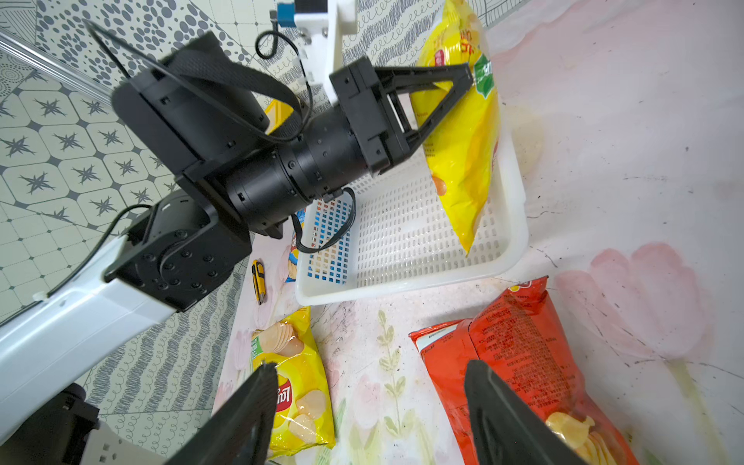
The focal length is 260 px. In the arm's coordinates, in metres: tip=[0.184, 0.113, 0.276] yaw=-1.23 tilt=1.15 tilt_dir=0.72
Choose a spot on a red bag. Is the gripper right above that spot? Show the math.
Red bag: at (519, 342)
Where the gripper would land: (514, 390)
Offset right in the picture ≈ 0.013 m
Offset up in the picture ≈ 0.034 m
Picture right, in the arm's axes = (cos(yaw), sin(yaw)) = (cos(-1.23), sin(-1.23)) = (0.334, -0.942)
Picture up, in the arm's axes = (-sin(yaw), cos(yaw)) = (0.942, 0.334)
Move = offset right × picture right + offset up × picture up = 0.013 × (0.334, -0.942) + 0.034 × (0.942, 0.334) = (0.036, -0.001) m
Goal = tip + move = (0.184, 0.113) + (0.036, -0.001) = (0.220, 0.112) m
Distance to move = √(0.036² + (-0.001)²) = 0.036 m
Lined up (within 0.02 m)? 0.036 ≥ 0.02, so no
